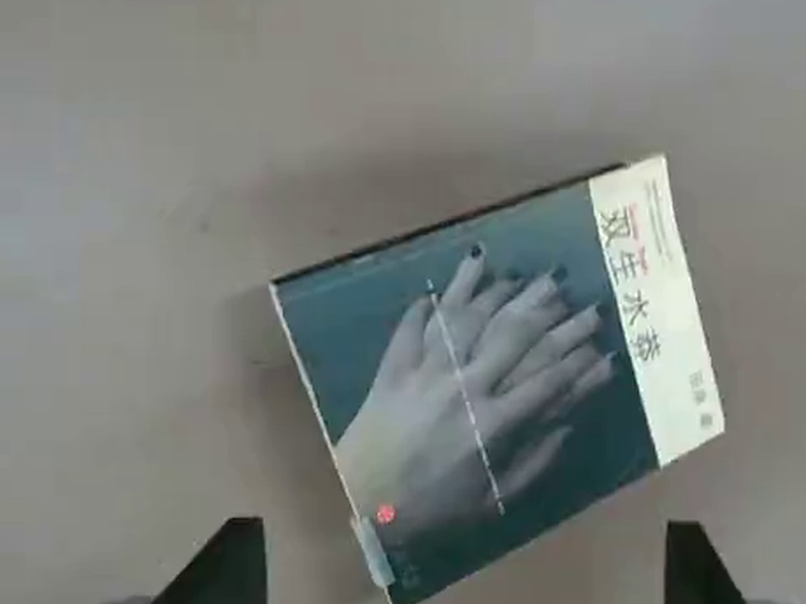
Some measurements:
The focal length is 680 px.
I need to move sideways to line up with the book, and the move is 0.5 centimetres to the right.
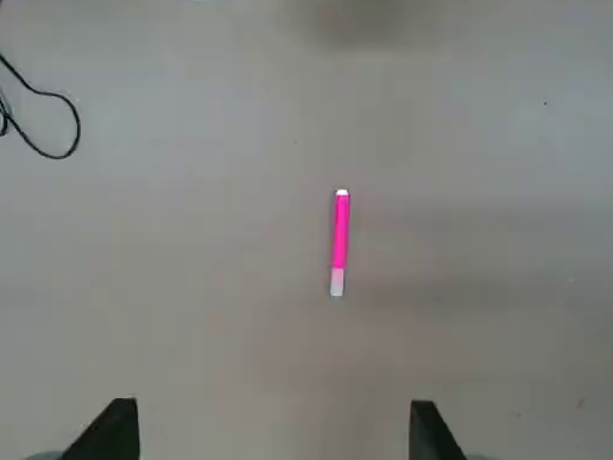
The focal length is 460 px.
I need to move sideways to line up with the pink pen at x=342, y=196, and the move is 5.1 centimetres to the right.
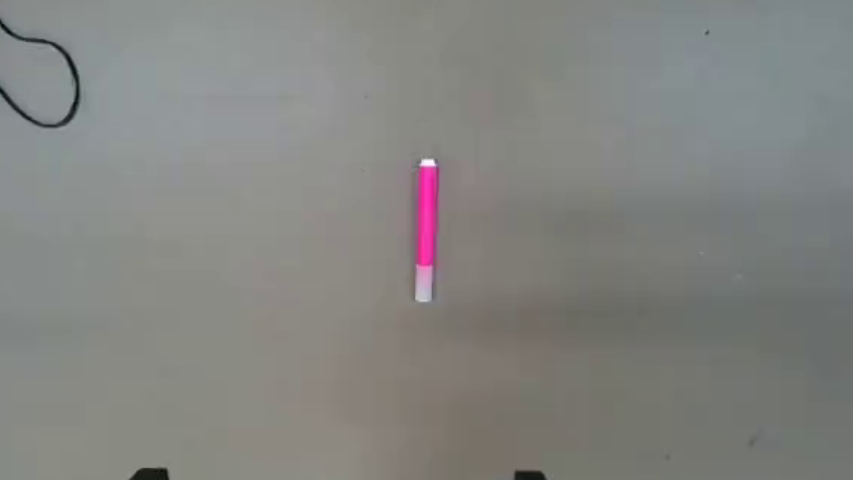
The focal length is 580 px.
I need to move sideways to line up with the pink pen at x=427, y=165, and the move is 4.9 centimetres to the right.
